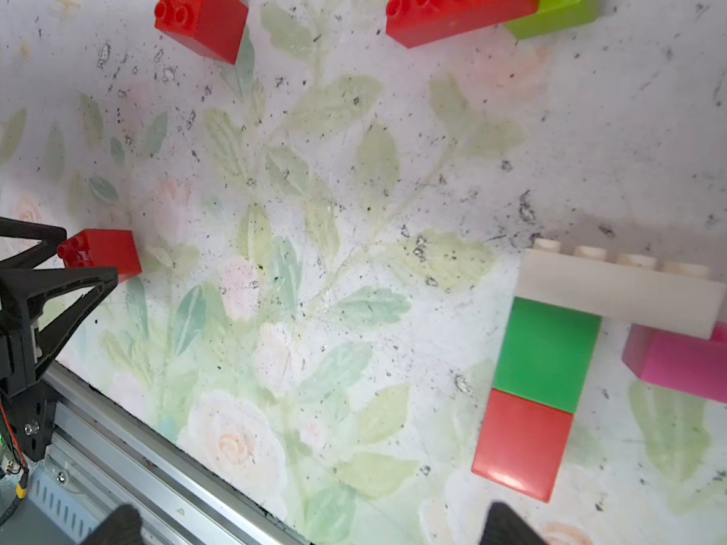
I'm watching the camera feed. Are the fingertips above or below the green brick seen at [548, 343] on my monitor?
The fingertips appear below the green brick seen at [548, 343] in the picture.

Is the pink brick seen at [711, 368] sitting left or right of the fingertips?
Should be right.

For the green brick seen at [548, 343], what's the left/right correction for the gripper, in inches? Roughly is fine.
Something like 4 inches to the right.

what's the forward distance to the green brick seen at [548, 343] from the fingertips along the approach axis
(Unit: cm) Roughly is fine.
Still 8 centimetres.

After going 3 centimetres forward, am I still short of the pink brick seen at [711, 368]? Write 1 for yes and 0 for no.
1

